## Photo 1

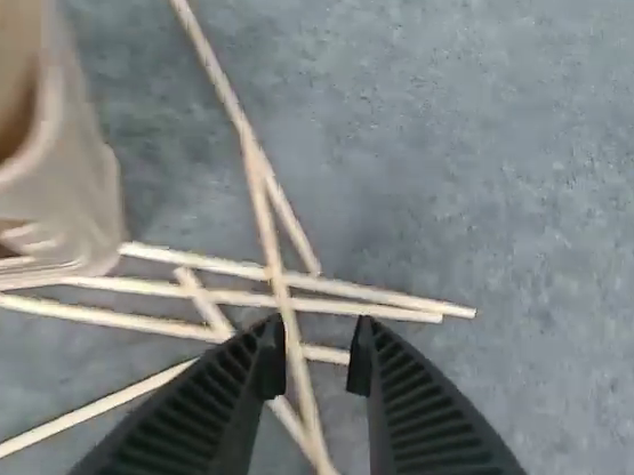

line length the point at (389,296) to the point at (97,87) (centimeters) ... 19
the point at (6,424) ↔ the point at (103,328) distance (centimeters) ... 6
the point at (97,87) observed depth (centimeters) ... 27
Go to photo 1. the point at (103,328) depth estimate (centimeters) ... 24
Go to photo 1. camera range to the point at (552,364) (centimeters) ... 30
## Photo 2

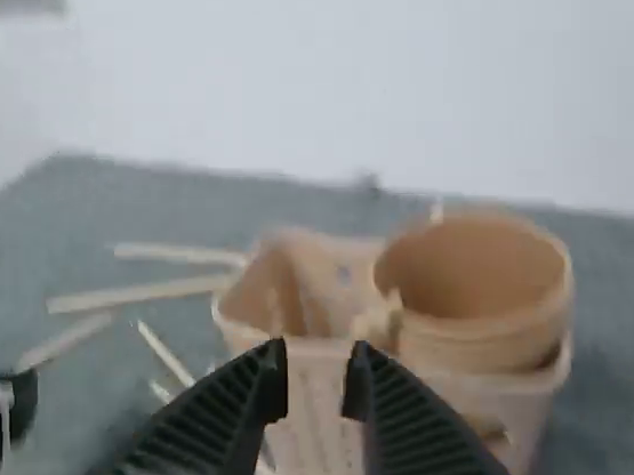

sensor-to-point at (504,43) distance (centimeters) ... 47
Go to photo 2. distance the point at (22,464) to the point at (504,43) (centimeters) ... 52
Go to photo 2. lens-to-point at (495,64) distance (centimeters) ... 48
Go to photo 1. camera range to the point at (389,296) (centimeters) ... 28
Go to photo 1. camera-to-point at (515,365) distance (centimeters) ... 30
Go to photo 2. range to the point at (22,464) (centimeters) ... 38
